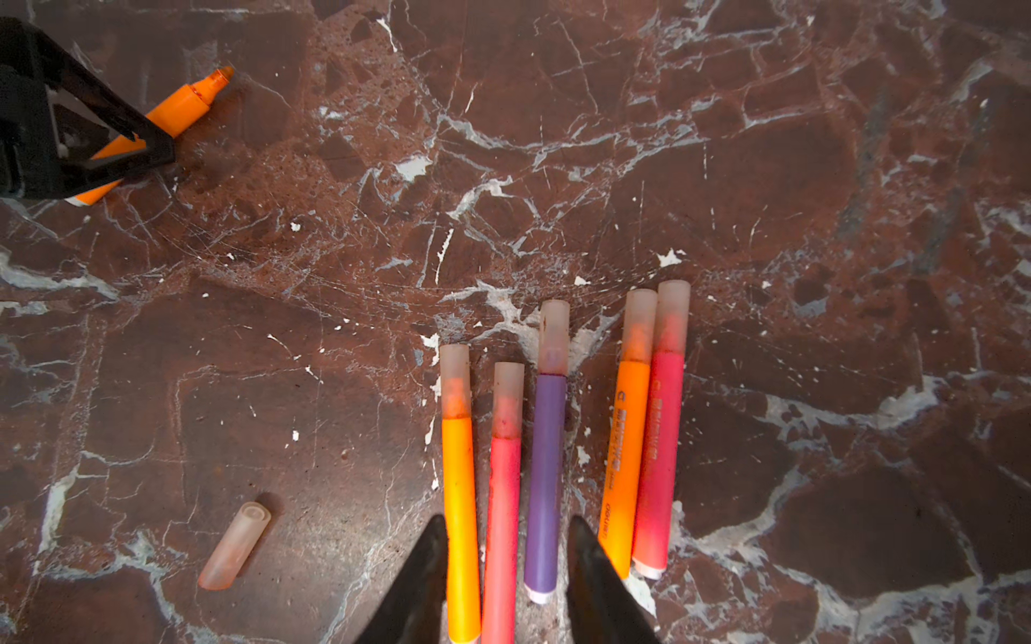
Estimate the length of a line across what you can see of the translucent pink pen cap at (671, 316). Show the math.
Actual size ~ 3.5 cm
Opposite edges: (669, 352), (674, 280)
Apparent size = sqrt((674 - 669)**2 + (352 - 280)**2) = 72 px
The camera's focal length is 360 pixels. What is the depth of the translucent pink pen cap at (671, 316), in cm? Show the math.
Distance from the camera = focal length * actual size / apparent size = 360 * 3.5 / 72 = 17.5 cm
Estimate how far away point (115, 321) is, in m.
0.22
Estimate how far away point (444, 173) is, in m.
0.22
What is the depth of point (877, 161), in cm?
20.1
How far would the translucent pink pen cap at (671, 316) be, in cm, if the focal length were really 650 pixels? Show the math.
Distance from the camera = focal length * actual size / apparent size = 650 * 3.5 / 72 = 31.6 cm
